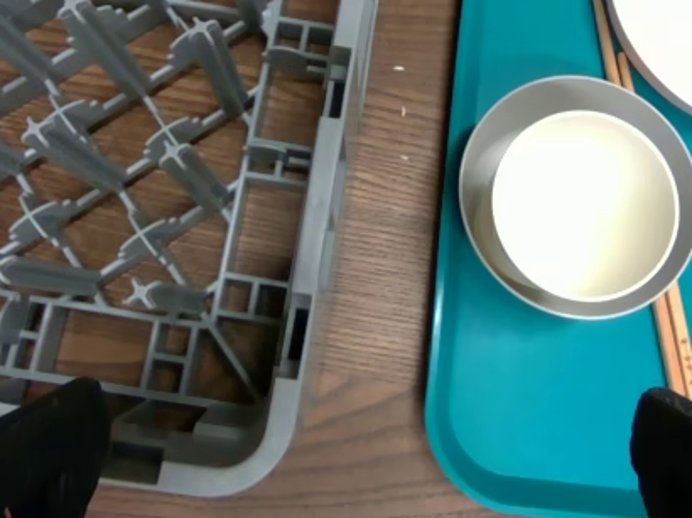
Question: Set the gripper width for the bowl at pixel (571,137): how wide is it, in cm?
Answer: 11.9 cm

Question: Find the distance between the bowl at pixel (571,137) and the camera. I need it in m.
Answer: 0.222 m

